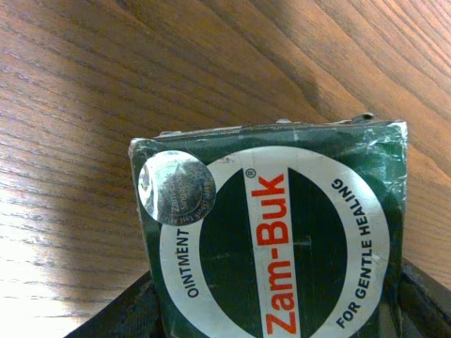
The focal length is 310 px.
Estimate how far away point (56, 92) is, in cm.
9.2
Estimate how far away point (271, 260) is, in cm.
7.0
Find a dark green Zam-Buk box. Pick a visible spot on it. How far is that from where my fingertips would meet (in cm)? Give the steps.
Where the fingertips would meet: at (268, 279), depth ≈ 9.5 cm
Dark green Zam-Buk box: at (272, 200), depth ≈ 6.7 cm
Forward = object depth - fingertip depth = 6.7 - 9.5 = -2.8 cm
Right of the fingertips ≈ 0.1 cm
Down from the fingertips ≈ -2.8 cm
Straight-line distance = sqrt(forward^2 + right^2 + down^2) = sqrt((-2.8)^2 + 0.1^2 + (-2.8)^2) = 4.0 cm
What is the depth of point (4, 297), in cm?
8.9
